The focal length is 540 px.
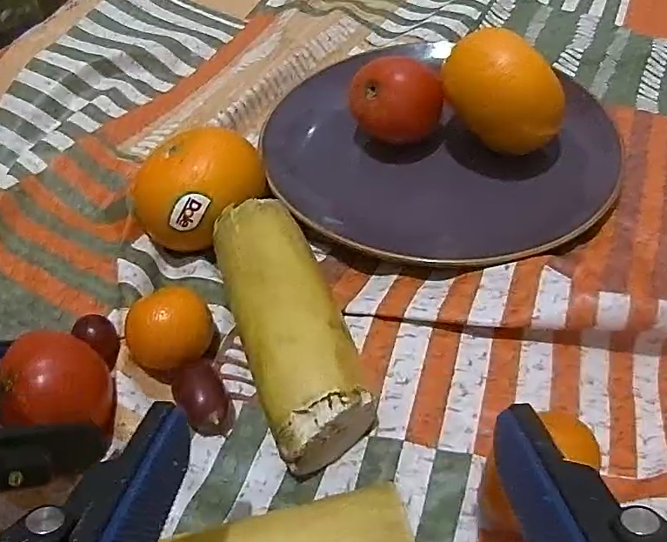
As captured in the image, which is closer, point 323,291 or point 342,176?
point 323,291

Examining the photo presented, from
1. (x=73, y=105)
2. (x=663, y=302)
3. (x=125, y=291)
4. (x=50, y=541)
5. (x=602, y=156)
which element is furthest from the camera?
(x=73, y=105)

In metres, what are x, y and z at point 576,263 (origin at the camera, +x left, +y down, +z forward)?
(-0.103, -0.004, 0.212)

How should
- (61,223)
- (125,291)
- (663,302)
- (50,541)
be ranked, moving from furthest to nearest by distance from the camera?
(61,223) → (125,291) → (663,302) → (50,541)

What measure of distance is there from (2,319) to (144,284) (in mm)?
80

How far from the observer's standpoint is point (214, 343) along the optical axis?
20.7cm

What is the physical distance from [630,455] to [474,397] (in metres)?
0.061

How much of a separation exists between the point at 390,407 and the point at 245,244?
83 mm

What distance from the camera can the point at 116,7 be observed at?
0.399m

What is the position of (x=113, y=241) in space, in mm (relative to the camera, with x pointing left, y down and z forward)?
(114, -16, 263)

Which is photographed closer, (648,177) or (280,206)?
(280,206)

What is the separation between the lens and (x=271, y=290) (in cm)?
19.1

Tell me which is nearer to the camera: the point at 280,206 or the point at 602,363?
the point at 602,363

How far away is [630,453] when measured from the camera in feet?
0.522

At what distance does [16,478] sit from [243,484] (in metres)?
0.075

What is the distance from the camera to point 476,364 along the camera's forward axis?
19.2 cm

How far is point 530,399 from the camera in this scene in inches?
7.02

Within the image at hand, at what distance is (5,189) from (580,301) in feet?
1.002

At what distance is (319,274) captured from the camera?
202 mm

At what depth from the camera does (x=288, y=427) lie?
159mm

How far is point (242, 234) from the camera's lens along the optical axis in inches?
8.32

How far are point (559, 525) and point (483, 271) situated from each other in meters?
0.148

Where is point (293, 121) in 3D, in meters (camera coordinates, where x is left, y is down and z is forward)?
(0.023, -0.086, 0.300)
